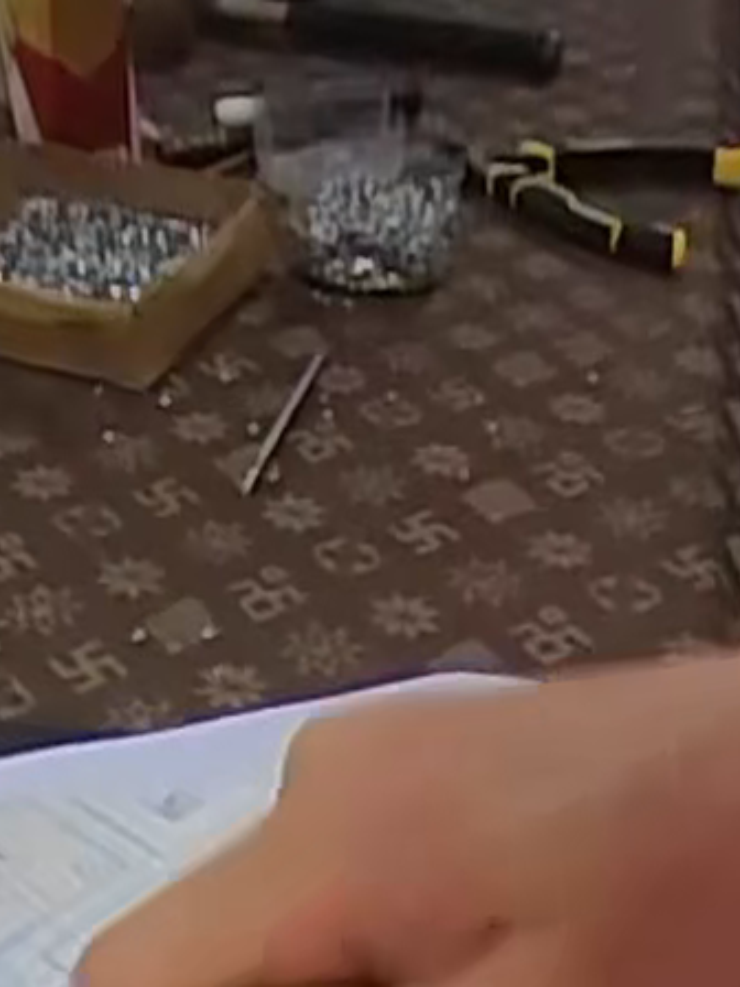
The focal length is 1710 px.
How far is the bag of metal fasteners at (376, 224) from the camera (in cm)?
81.3
